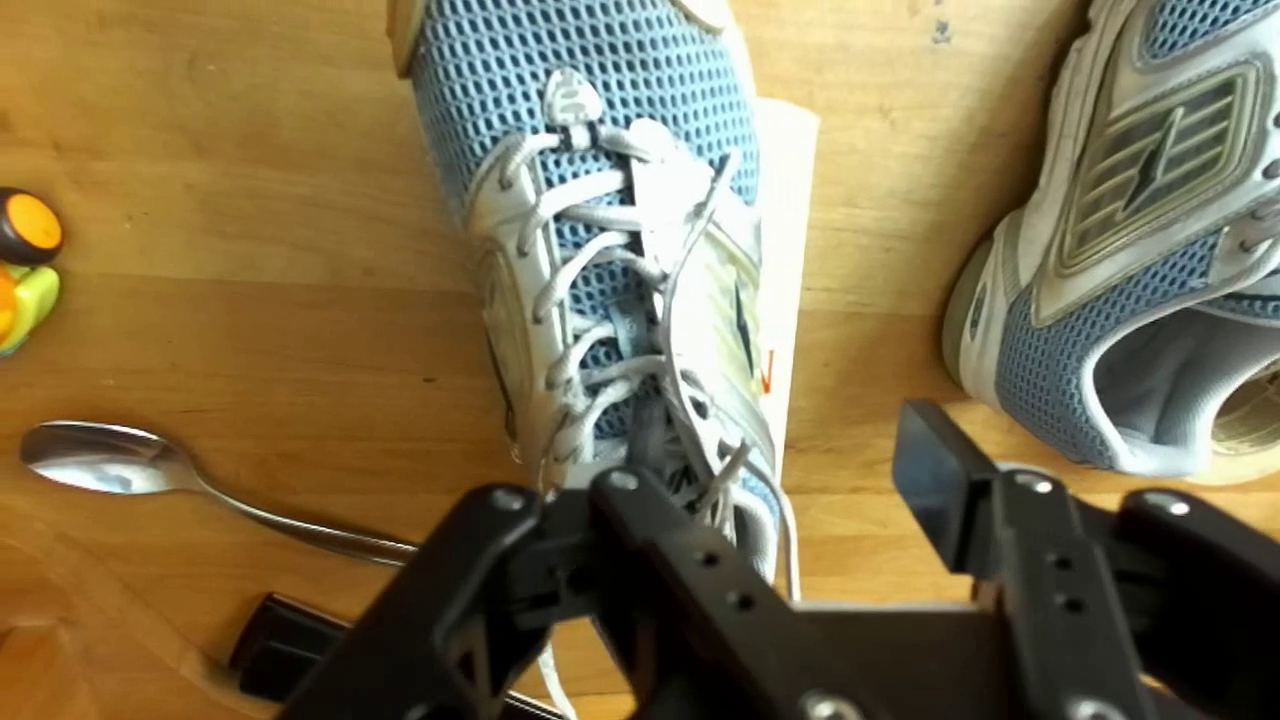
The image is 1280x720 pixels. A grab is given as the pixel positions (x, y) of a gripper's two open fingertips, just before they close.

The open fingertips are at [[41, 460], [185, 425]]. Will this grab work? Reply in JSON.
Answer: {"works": true}

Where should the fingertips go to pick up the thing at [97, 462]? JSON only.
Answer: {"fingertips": [[86, 508], [103, 364]]}

